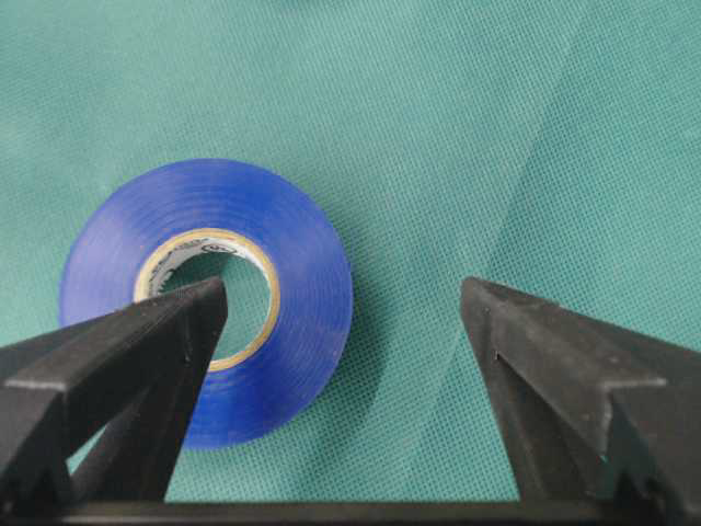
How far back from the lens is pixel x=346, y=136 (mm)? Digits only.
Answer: 212
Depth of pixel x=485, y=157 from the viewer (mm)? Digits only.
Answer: 213
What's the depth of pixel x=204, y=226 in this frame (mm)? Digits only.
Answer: 184
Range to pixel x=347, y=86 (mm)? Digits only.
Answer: 214
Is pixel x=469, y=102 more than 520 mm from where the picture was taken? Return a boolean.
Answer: false
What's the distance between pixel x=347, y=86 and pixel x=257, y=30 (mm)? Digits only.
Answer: 32
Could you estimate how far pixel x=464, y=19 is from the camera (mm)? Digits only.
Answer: 221
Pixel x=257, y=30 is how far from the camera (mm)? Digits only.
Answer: 216
